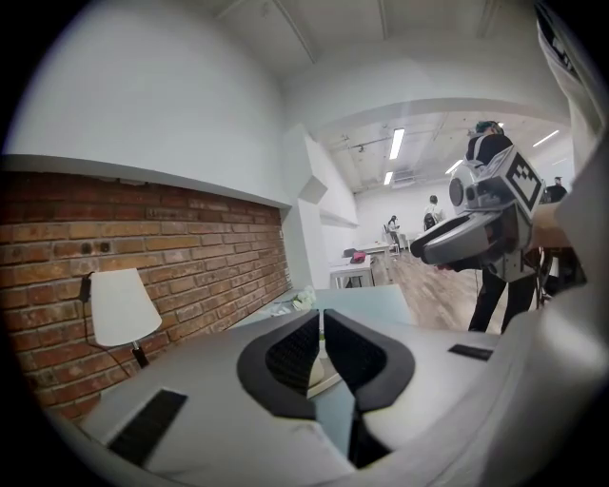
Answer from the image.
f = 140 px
<question>Checking: how far is the spot at (389, 214) from my camera right now in centimeters?</question>
<answer>Approximately 444.9 cm.</answer>
<question>Checking: how far is the spot at (239, 181) from my camera right now in centimeters?</question>
<answer>Approximately 61.7 cm.</answer>
<question>Checking: how far is the spot at (303, 252) from my camera right now in centimeters?</question>
<answer>Approximately 104.8 cm.</answer>
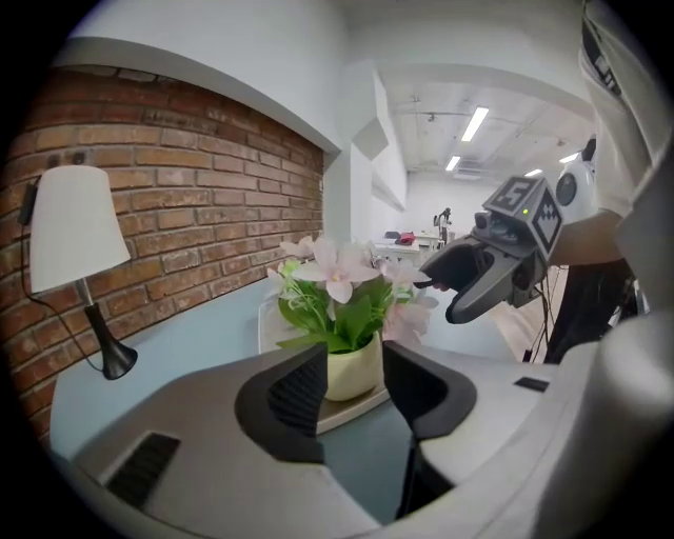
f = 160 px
<question>Checking: how far is the spot at (288, 206) from my camera right now in centimeters?</question>
<answer>Approximately 67.2 cm.</answer>
<question>Checking: how far is the spot at (414, 174) from my camera right now in centimeters?</question>
<answer>Approximately 403.4 cm.</answer>
<question>Checking: how far is the spot at (317, 159) from my camera right now in centimeters?</question>
<answer>Approximately 79.3 cm.</answer>
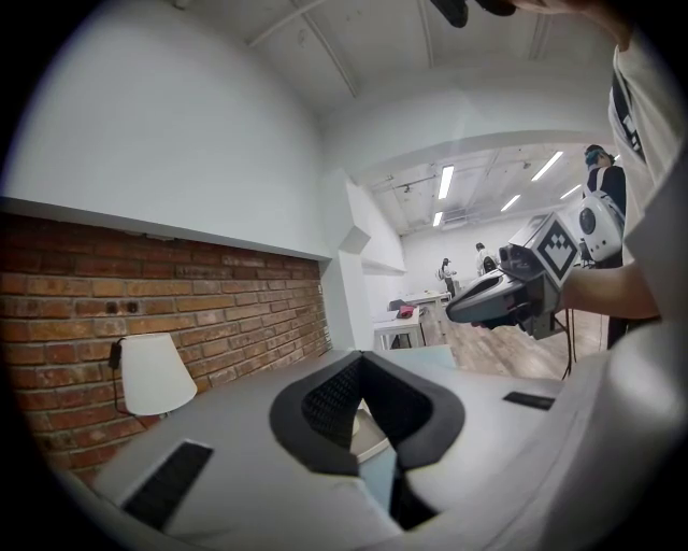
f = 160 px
<question>Checking: how far is the spot at (302, 272) from my camera right now in centimeters?</question>
<answer>Approximately 99.4 cm.</answer>
<question>Checking: how far is the spot at (275, 199) from my camera right now in centimeters?</question>
<answer>Approximately 70.0 cm.</answer>
<question>Checking: how far is the spot at (235, 143) from my camera right now in centimeters?</question>
<answer>Approximately 49.0 cm.</answer>
